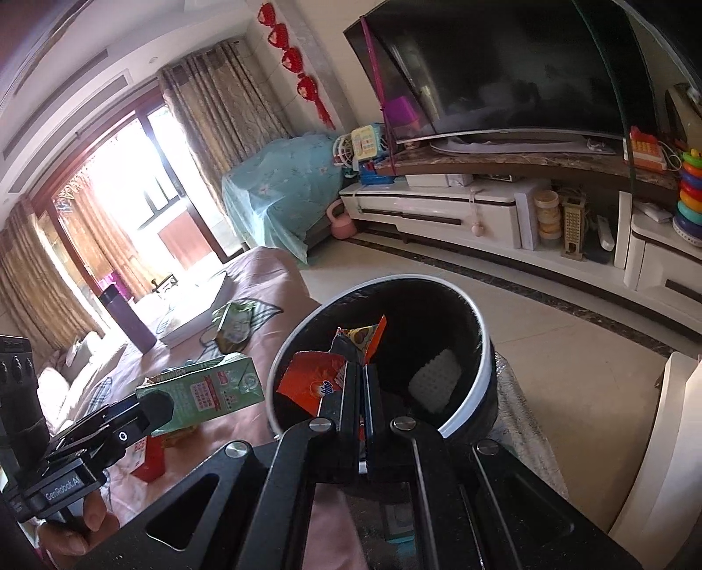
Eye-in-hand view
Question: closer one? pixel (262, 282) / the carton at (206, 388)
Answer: the carton at (206, 388)

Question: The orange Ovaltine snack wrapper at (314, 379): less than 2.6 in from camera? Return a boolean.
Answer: false

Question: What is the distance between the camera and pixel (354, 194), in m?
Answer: 1.489 m

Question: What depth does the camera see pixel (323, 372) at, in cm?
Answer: 13.5 cm

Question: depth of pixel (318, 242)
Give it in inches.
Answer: 70.5 in

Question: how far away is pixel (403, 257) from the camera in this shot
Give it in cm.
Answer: 133.5 cm

